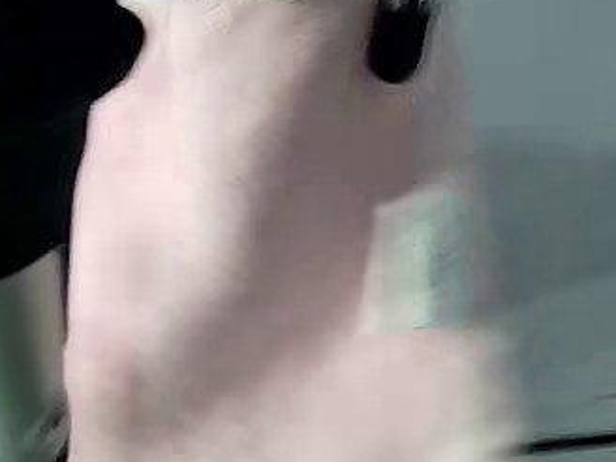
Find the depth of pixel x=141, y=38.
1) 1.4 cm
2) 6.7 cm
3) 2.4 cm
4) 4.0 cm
2

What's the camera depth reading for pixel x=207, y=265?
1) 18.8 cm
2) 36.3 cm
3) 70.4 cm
1

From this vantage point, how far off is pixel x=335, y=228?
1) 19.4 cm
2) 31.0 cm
1

